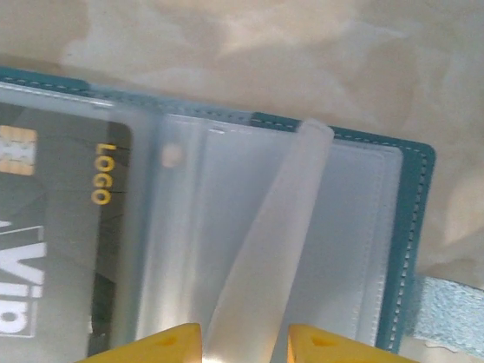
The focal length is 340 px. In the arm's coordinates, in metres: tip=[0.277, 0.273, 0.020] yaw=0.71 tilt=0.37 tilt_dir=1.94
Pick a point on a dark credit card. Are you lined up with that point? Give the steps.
Dark credit card: pixel (45, 235)
Where the gripper would land: (240, 321)
Error right in the image ≈ -0.051 m
Error up in the image ≈ 0.030 m
Image right, in the arm's axes = (cos(yaw), sin(yaw)) = (cos(0.71), sin(0.71)) = (0.758, 0.652)
Image up, in the arm's axes = (-sin(yaw), cos(yaw)) = (-0.652, 0.758)
Move = error right × image right + error up × image up = -0.051 × (0.758, 0.652) + 0.030 × (-0.652, 0.758) = (-0.058, -0.011) m
New position = tip + move = (0.277, 0.273) + (-0.058, -0.011) = (0.219, 0.262) m
Distance to move = √((-0.058)² + (-0.011)²) = 0.059 m
Lined up (within 0.02 m)? 0.059 ≥ 0.02, so no
